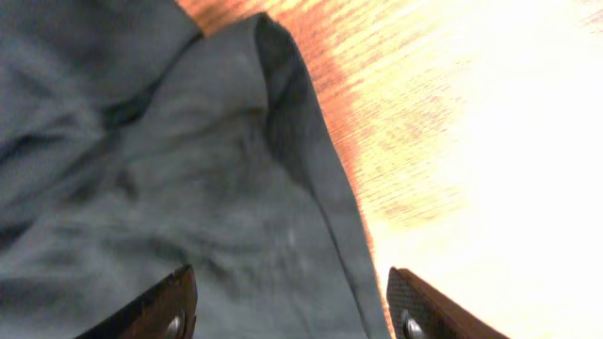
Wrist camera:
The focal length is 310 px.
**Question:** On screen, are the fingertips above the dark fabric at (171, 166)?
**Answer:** No.

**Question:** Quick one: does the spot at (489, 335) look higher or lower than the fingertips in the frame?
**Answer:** Lower.

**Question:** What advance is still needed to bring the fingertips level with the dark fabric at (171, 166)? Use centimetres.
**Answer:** 4.7 cm.

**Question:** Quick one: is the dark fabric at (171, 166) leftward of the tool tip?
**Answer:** Yes.

